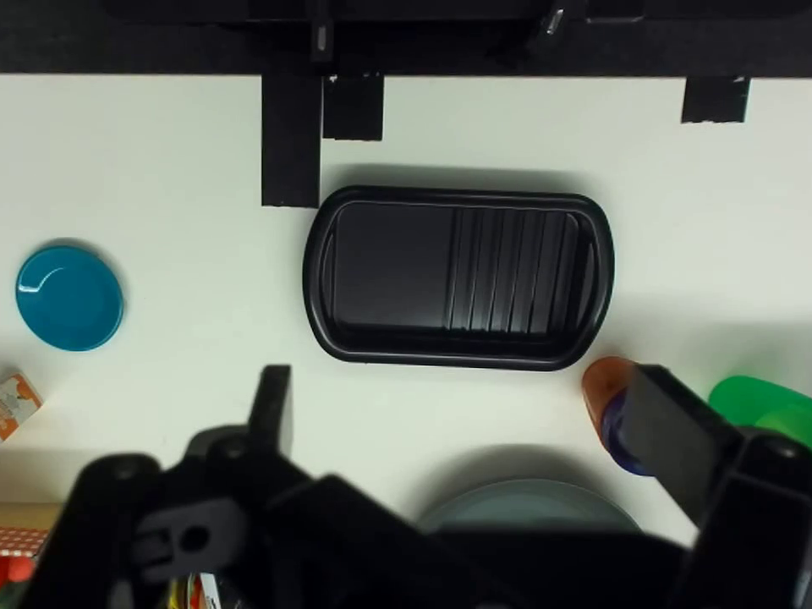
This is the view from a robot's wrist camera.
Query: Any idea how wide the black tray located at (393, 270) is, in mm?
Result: About 152mm
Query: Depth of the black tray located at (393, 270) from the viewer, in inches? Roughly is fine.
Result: About 21in
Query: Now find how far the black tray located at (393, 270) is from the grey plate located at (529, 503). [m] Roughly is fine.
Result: About 0.27m
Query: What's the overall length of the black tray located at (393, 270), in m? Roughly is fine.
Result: About 0.26m
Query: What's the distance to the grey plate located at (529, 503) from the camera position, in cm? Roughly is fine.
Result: About 60cm
